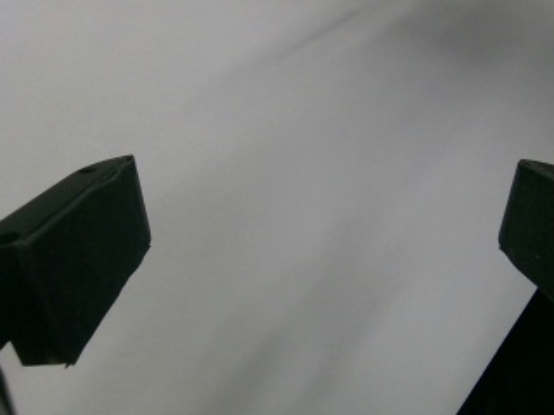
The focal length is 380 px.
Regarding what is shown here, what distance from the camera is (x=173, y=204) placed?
202 millimetres

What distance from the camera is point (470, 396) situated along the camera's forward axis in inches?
5.83

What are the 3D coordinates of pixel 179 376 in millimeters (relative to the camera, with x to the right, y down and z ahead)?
(-40, 70, 158)

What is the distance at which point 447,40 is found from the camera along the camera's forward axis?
266 millimetres

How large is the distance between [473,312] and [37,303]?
16.7 centimetres

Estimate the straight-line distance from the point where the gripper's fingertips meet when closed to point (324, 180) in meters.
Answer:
0.100

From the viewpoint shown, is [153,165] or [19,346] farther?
[153,165]

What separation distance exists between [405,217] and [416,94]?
0.309ft

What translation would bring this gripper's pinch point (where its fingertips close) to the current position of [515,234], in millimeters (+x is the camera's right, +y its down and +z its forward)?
(44, 11, -22)

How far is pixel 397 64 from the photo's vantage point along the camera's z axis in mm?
254

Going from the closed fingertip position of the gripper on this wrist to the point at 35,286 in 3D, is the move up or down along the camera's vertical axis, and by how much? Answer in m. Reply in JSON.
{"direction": "down", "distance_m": 0.017}

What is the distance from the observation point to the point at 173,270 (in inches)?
7.19

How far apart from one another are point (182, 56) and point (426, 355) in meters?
0.239

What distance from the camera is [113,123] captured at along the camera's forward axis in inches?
9.23

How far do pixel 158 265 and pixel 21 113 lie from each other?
0.473 ft

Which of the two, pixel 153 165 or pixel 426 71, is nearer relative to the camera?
pixel 153 165

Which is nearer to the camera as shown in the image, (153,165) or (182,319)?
(182,319)

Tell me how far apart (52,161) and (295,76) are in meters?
0.154

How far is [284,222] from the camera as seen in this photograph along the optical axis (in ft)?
0.636

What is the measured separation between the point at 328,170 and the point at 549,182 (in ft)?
0.455

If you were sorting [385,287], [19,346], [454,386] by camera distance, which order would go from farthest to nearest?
[385,287] → [454,386] → [19,346]

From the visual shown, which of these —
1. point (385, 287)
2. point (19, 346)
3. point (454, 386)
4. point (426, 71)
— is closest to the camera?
point (19, 346)

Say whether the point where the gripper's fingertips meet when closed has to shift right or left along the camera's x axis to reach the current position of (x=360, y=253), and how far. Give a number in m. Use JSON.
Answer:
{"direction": "right", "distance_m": 0.029}

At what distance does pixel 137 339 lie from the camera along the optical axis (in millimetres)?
167

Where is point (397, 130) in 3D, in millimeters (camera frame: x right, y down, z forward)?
(73, -47, 222)

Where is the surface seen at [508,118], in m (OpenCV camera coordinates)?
(0.145, -0.056, 0.225)

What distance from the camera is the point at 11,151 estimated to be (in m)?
0.226
